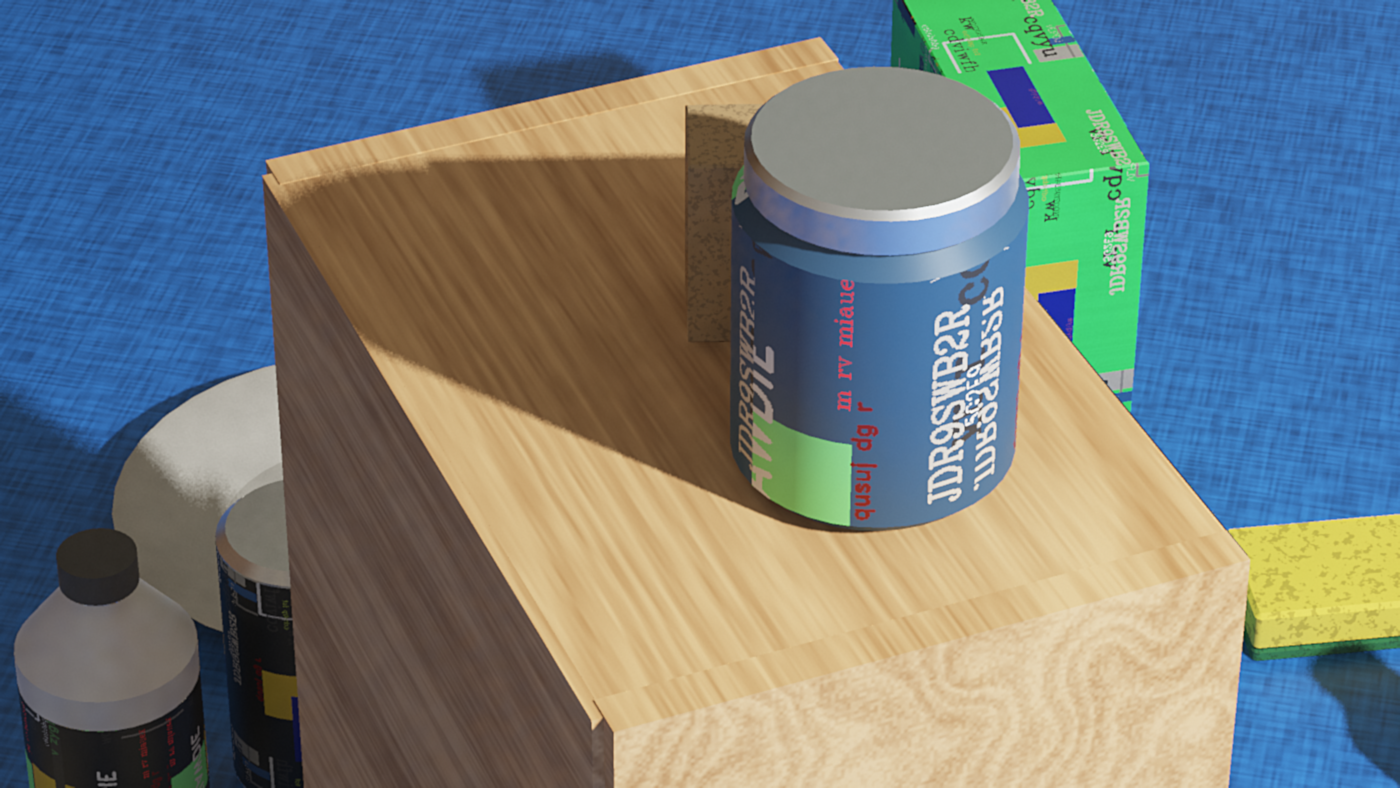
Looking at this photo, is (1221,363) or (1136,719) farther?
(1221,363)

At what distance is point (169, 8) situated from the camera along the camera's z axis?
2223 millimetres

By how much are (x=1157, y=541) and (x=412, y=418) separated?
0.219 metres

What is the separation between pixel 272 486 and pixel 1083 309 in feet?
1.080

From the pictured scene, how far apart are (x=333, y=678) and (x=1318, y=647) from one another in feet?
1.703

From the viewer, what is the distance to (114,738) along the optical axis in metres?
1.654

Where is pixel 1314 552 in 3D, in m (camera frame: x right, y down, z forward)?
(0.255, 0.066, 1.834)

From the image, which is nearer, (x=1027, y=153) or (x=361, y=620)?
(x=361, y=620)

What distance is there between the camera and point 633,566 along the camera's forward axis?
4.035 ft

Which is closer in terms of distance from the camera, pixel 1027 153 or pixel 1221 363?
pixel 1027 153

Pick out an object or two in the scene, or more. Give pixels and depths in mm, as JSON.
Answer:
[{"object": "jar", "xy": [877, 298], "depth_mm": 1188}]

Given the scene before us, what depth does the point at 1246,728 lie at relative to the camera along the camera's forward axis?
1.783 m

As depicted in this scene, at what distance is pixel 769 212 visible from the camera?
1194mm

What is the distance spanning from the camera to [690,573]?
122.7cm

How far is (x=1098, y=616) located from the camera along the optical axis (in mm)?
1221

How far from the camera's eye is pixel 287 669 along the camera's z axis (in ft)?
5.552

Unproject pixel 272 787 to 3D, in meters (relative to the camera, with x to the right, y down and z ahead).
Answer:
(-0.167, 0.154, 1.732)

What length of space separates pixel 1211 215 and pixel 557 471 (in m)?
0.866
